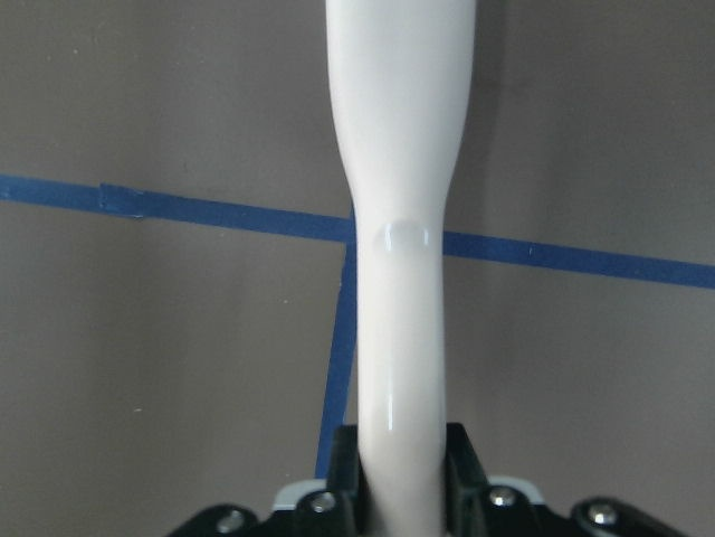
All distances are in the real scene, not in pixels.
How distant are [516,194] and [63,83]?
0.573 feet

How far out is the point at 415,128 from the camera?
132mm

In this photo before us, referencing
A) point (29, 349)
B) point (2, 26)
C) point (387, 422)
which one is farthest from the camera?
point (29, 349)

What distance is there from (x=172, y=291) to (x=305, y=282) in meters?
0.053

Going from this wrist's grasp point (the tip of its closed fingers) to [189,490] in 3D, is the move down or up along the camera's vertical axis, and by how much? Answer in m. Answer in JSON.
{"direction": "down", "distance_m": 0.038}

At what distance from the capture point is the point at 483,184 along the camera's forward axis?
20.2cm

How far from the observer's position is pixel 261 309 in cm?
20.9

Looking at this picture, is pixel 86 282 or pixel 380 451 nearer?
pixel 380 451

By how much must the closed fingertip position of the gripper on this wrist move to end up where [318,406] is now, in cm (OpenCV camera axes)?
(-3.0, 0.0, 5.9)

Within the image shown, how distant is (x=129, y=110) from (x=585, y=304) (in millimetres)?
195

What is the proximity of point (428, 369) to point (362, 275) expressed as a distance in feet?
0.099

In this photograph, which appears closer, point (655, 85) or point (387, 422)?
point (387, 422)

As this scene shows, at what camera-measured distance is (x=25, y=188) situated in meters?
0.195

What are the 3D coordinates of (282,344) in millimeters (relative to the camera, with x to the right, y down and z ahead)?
(-34, 32, 212)

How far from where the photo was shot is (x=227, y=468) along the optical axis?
0.732 feet

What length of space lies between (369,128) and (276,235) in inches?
3.16

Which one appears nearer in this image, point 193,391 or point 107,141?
point 107,141

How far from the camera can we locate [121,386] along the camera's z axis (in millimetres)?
213

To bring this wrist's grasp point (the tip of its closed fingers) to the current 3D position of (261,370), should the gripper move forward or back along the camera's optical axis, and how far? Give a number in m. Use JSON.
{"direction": "forward", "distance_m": 0.055}

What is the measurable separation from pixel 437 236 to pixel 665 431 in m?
0.169

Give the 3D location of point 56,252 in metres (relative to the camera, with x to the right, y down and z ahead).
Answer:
(-0.120, -0.005, 0.200)

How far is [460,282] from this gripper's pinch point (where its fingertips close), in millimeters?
79

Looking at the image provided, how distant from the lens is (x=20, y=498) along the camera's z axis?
0.222 meters

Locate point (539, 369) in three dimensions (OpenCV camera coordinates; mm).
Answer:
(75, 45, 220)

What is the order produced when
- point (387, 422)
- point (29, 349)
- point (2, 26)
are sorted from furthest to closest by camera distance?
1. point (29, 349)
2. point (2, 26)
3. point (387, 422)

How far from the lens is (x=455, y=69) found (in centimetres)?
13.6

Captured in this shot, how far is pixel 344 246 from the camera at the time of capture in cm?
20.5
